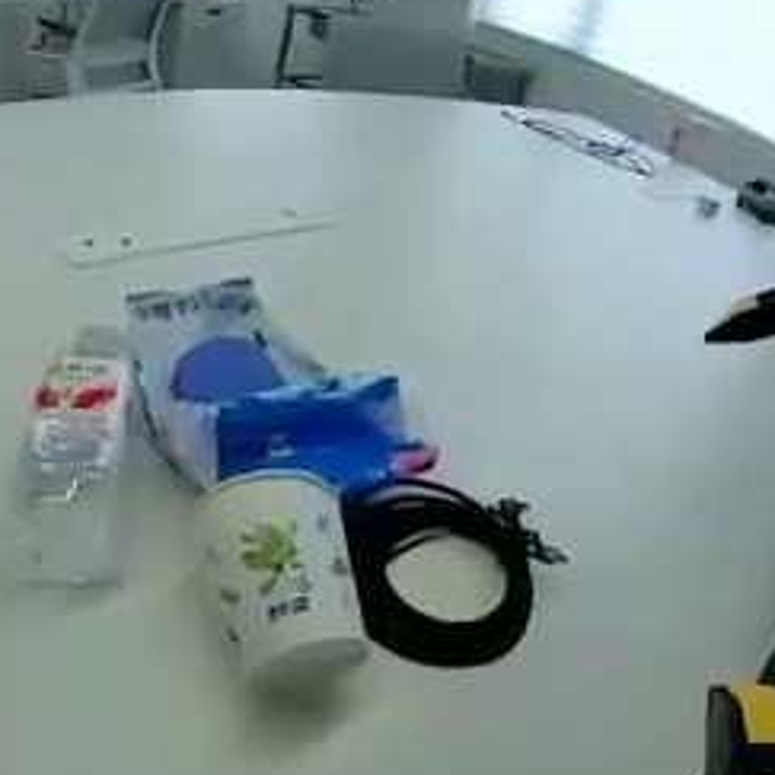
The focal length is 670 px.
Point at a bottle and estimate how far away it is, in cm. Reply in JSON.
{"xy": [71, 489], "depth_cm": 28.3}
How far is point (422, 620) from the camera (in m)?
0.315
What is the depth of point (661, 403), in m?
0.555
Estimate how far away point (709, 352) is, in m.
0.676
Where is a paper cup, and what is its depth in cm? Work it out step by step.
Location: (275, 562)
Opposite edges: (257, 472), (300, 691)
Apparent size = √((300 − 257)² + (691 − 472)²) = 223 px
Physical size ≈ 9.6 cm
Distance from the camera = focal length × physical size ÷ apparent size = 670 × 9.6 ÷ 223 = 28.8 cm
